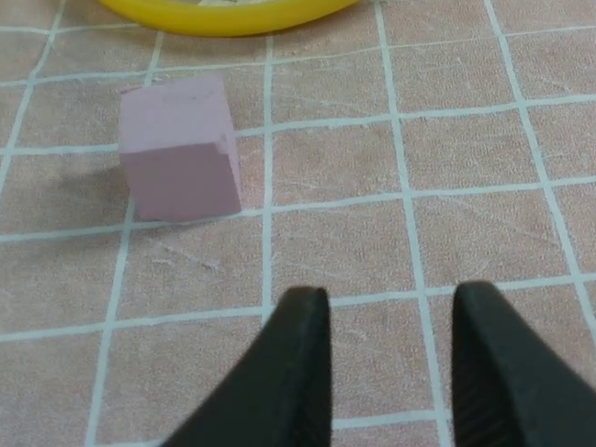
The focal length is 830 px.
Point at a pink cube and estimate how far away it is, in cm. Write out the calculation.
Position in the image: (178, 147)
Endpoints: (166, 83), (190, 219)
Size in pixels = sqrt((190 - 166)^2 + (219 - 83)^2) = 138 px
Actual size: about 4.7 cm
Distance from the camera = focal length * actual size / size in pixels = 830 * 4.7 / 138 = 28.3 cm
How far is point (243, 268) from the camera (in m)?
0.268
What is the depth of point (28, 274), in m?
0.273
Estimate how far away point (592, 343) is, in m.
0.239
